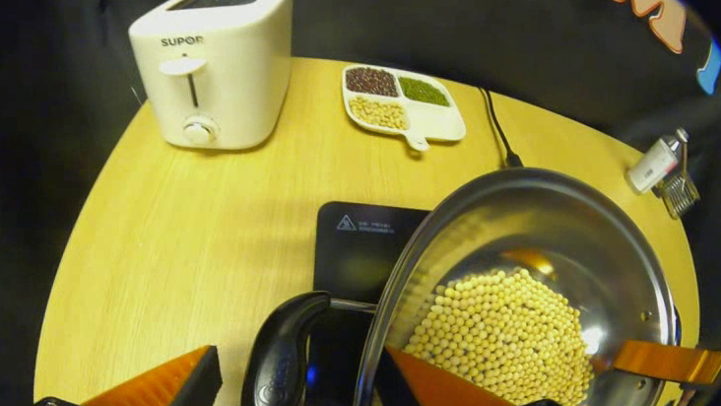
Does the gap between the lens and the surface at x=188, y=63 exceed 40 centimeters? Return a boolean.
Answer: false
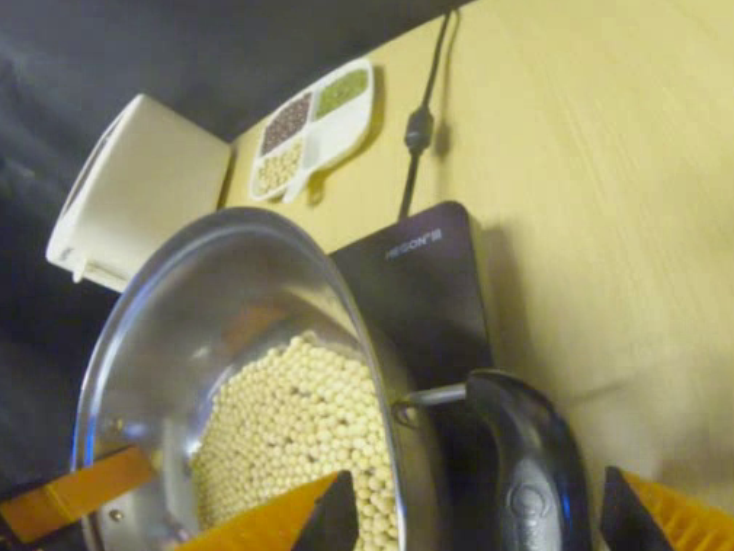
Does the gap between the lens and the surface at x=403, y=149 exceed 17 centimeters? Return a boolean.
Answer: true
